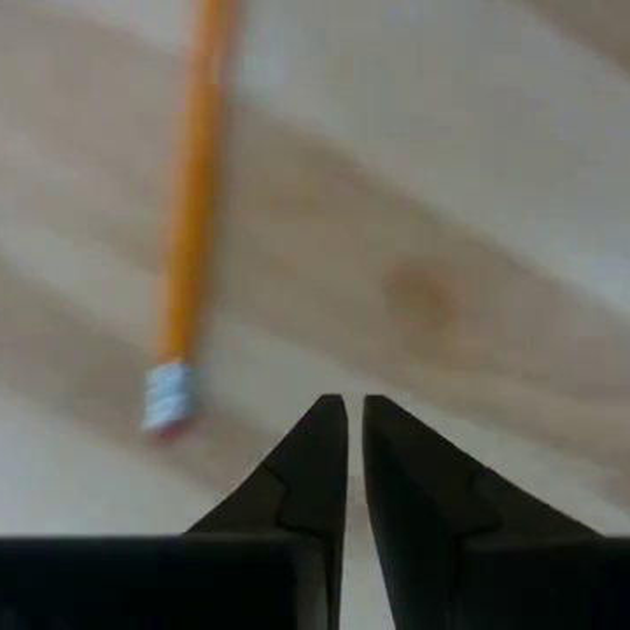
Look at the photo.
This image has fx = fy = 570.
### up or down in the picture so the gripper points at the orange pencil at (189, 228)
up

